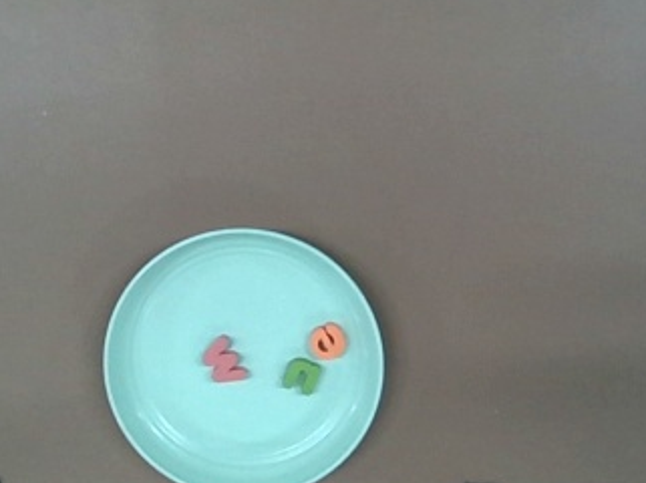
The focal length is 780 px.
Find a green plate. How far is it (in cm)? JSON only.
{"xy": [172, 427], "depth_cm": 57.5}
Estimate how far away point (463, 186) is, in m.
0.55
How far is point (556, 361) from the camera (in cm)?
56.6
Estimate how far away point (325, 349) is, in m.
0.56
